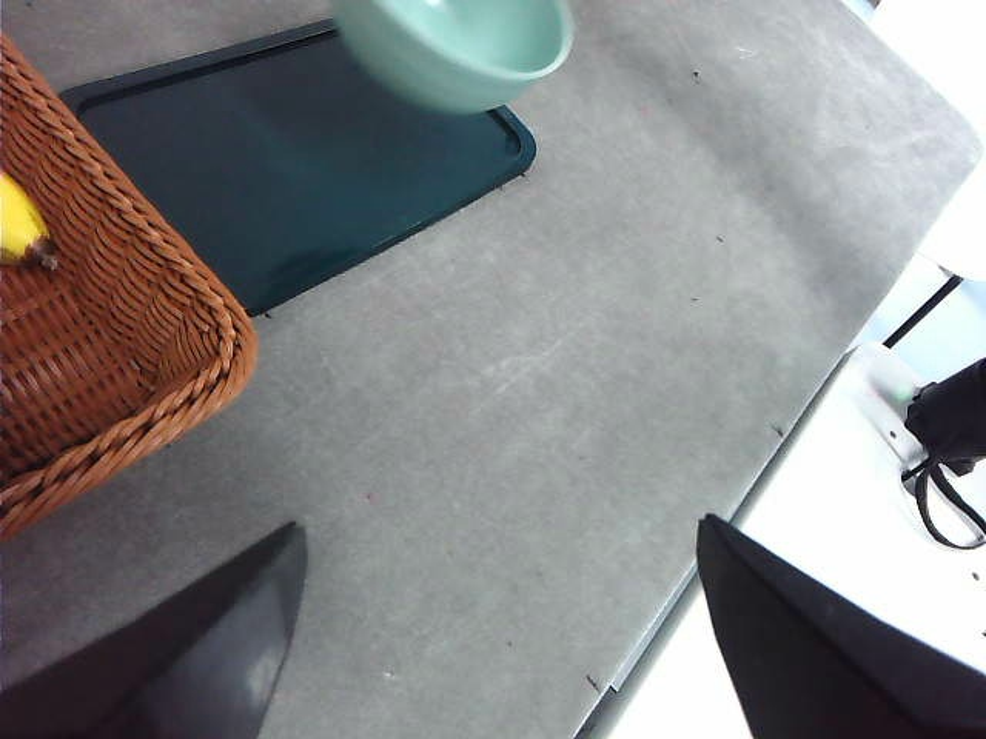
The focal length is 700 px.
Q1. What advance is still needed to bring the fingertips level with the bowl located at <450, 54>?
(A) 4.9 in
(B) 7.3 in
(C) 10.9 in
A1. (C) 10.9 in

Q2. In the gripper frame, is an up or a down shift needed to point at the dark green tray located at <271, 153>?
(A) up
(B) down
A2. (A) up

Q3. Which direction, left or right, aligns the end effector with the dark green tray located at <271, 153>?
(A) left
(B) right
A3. (A) left

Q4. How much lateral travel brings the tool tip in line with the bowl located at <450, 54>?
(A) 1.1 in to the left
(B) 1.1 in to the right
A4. (A) 1.1 in to the left

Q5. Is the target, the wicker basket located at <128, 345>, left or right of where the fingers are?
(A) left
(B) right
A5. (A) left

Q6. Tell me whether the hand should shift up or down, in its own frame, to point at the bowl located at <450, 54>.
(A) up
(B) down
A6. (A) up

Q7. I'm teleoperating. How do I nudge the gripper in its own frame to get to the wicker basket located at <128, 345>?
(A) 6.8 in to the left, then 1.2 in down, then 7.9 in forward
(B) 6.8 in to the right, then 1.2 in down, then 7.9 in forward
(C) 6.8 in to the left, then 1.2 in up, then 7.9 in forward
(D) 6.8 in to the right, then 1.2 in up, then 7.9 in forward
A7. (A) 6.8 in to the left, then 1.2 in down, then 7.9 in forward

